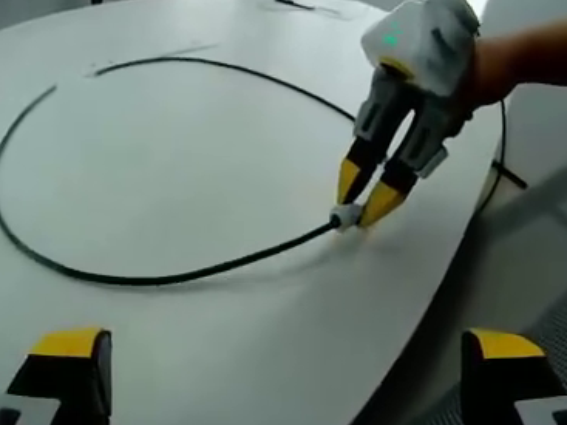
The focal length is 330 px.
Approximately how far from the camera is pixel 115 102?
15.47 inches

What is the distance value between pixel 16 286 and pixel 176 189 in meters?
0.179

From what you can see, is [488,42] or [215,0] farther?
[215,0]

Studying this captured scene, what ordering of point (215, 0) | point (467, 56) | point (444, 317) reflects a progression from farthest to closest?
1. point (215, 0)
2. point (444, 317)
3. point (467, 56)

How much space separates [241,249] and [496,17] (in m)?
2.479

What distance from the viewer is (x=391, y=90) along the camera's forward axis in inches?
9.87

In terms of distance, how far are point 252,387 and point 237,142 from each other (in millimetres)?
274

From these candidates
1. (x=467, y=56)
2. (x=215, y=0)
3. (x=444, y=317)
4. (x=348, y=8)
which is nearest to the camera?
(x=467, y=56)

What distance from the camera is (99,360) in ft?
0.261

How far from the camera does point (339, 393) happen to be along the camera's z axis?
0.201m

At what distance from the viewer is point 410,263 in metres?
0.299

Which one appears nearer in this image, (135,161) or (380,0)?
(135,161)

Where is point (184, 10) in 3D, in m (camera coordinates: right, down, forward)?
(-0.303, -0.607, 0.823)

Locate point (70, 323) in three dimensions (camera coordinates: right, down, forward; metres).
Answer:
(-0.152, 0.083, 0.190)

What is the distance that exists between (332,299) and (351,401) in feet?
0.281

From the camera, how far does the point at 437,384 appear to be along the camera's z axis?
0.216 meters

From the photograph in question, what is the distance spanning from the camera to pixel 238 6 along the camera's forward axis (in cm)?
95.8

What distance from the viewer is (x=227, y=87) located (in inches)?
18.90

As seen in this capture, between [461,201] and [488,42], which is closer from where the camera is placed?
[488,42]

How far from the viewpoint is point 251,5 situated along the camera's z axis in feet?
3.318

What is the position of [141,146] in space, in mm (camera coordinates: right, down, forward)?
(-161, -73, 340)

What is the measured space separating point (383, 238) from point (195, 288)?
18.6 centimetres

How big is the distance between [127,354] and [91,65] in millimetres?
508
